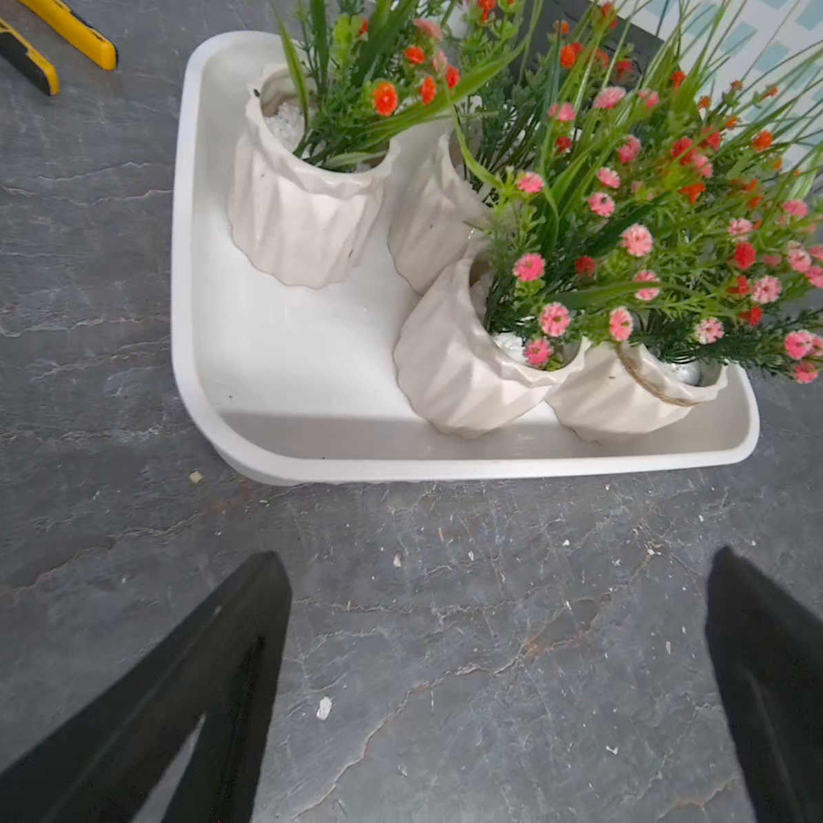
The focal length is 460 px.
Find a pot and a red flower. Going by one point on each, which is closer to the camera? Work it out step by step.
Pot: at (303, 212), depth ≈ 25.2 cm
Red flower: at (385, 95), depth ≈ 19.8 cm
Depths: 19.8 < 25.2
Closer: red flower
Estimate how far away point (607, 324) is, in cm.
19.2
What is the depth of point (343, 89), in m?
0.207
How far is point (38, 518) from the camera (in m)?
0.198
